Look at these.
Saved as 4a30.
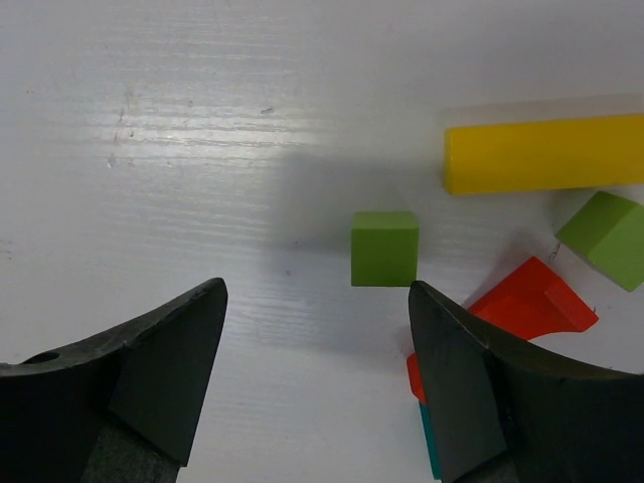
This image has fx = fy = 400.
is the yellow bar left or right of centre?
Right.
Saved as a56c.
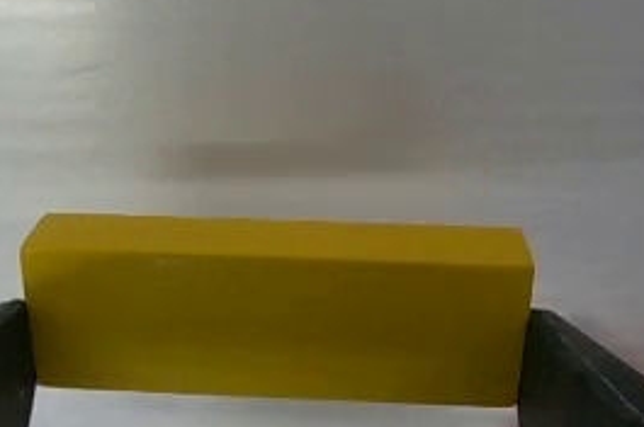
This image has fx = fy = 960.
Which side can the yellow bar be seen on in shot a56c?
Left.
